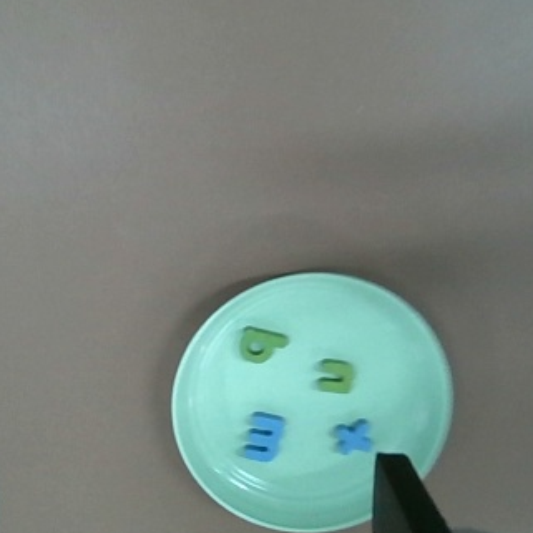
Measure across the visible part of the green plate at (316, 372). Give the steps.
True size ≈ 20.1 cm
Edges: (200, 485), (419, 315)
Size in pixels = √((419 - 200)² + (485 - 315)²) = 277 px
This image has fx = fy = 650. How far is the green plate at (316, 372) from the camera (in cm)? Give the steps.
Distance = focal length · true size / size in pixels = 650 · 20.1 / 277 = 47.2 cm
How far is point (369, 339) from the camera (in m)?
0.475
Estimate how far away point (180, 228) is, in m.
0.462
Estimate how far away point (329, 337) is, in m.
0.475
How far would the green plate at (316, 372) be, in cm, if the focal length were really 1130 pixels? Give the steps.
Distance = focal length · true size / size in pixels = 1130 · 20.1 / 277 = 82.0 cm
